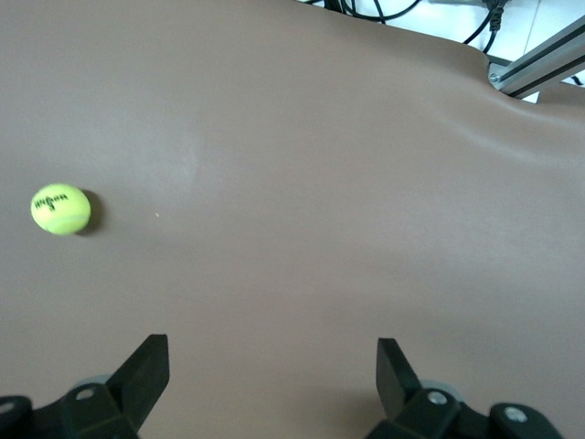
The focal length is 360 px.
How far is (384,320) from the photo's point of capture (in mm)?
527

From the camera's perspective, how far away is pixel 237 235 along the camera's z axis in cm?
52.1

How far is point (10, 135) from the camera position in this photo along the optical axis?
0.514 m

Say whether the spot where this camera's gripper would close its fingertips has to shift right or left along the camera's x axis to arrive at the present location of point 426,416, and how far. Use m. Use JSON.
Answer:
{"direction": "right", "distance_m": 0.047}

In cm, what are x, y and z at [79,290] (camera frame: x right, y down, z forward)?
(-32.2, 9.9, 52.3)

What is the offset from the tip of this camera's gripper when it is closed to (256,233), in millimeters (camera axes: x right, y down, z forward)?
(-47, -47, 357)

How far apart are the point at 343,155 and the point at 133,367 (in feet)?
1.444

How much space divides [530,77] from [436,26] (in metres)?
0.150

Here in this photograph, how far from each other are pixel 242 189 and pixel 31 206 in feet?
0.923

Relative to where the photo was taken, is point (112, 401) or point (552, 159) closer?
point (112, 401)

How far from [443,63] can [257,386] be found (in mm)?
551

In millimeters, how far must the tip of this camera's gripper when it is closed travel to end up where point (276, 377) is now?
402

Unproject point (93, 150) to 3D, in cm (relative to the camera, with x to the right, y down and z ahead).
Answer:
(-29.6, -10.7, 51.6)

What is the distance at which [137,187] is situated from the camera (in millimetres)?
518

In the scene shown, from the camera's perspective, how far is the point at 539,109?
0.517 metres

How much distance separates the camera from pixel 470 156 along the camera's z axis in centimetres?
51.9

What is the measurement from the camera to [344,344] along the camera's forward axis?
0.528 m

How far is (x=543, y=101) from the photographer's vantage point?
0.516 meters

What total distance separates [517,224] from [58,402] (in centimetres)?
58.3

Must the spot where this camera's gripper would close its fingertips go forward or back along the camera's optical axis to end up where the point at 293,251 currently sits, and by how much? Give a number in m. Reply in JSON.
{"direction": "forward", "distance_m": 0.358}

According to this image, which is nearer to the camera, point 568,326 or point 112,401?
point 112,401

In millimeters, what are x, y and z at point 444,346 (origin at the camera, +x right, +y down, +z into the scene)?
(224, 184, 529)

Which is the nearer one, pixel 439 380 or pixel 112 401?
pixel 112 401

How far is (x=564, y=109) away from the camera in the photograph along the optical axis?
1.697ft

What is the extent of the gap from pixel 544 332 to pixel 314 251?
1.209 ft
